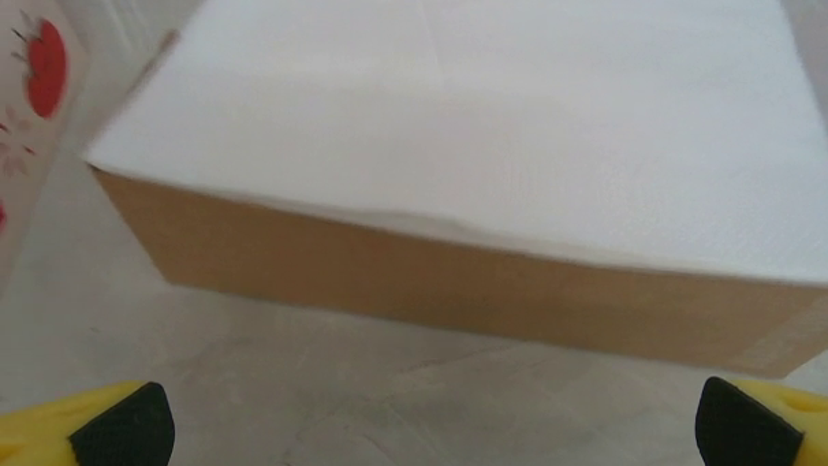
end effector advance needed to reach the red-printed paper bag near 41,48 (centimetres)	14.2
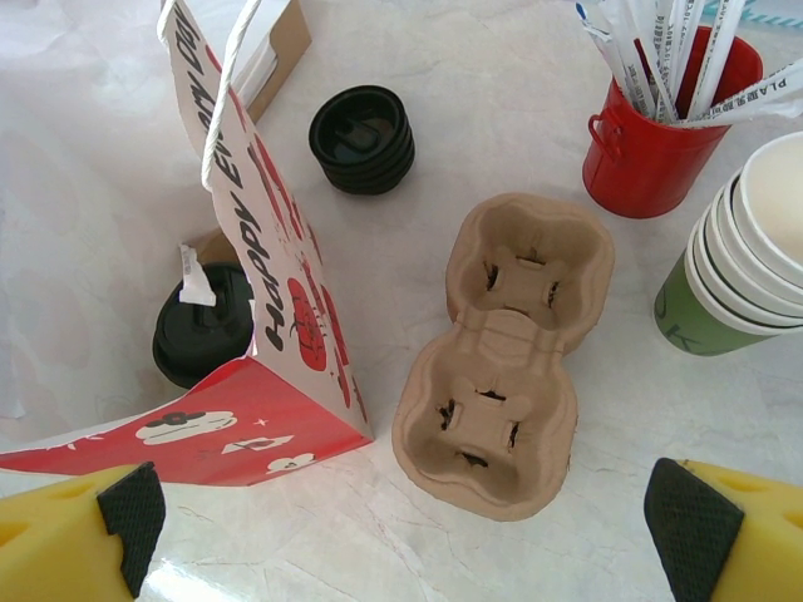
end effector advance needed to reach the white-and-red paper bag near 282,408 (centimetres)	10.8
